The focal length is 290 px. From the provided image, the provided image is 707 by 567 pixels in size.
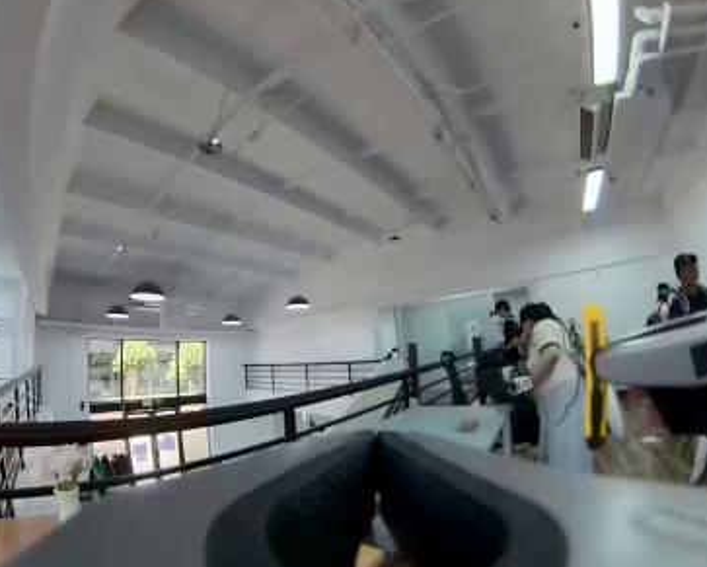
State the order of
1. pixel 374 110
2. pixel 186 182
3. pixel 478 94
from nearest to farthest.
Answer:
pixel 478 94 → pixel 374 110 → pixel 186 182

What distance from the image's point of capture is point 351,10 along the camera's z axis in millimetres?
1544

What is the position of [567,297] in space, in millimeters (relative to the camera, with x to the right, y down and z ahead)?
(3716, 238, 4387)

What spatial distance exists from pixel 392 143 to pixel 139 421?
3.678 m

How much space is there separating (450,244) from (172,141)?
4990mm

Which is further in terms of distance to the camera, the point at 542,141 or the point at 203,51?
the point at 542,141

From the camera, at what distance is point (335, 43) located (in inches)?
81.71

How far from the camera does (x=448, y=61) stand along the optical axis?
216.2 cm

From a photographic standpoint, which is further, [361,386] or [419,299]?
[419,299]

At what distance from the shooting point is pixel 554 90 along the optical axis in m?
2.284

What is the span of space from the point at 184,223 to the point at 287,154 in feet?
7.532

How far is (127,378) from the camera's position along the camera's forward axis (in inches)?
237.42

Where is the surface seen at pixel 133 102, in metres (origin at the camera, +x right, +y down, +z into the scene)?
(-2.337, -1.898, 2.419)

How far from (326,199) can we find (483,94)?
3.120m

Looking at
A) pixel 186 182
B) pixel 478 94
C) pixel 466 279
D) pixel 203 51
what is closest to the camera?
pixel 203 51

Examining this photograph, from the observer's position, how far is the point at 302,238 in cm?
653.3

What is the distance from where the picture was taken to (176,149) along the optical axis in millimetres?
3140

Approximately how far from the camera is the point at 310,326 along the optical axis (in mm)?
7218

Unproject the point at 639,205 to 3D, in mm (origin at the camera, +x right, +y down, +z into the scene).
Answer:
(4899, -1359, 3686)

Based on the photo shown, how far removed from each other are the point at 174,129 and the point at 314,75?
1818 millimetres

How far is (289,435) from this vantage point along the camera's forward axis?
61.47 inches

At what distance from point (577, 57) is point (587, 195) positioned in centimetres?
190.4

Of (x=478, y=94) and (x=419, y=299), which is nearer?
(x=478, y=94)
